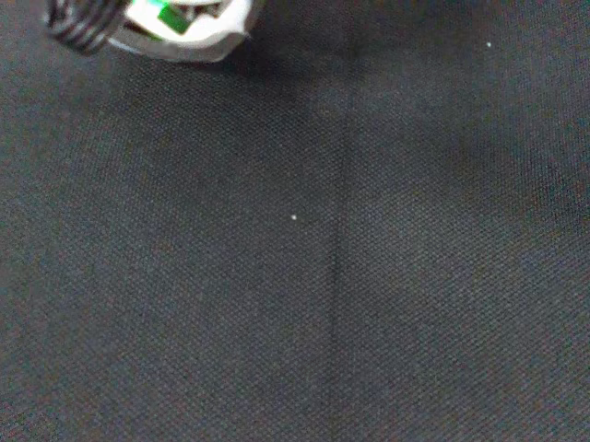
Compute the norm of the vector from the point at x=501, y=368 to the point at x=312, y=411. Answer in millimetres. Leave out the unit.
36
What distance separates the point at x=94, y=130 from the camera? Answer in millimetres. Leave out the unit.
117
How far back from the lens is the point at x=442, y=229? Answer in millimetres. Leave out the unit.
115
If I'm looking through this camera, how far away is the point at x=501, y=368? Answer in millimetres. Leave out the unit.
105
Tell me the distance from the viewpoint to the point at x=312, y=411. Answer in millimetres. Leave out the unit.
100
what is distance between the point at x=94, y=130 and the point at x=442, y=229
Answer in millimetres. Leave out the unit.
74
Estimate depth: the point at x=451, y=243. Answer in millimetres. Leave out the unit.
114
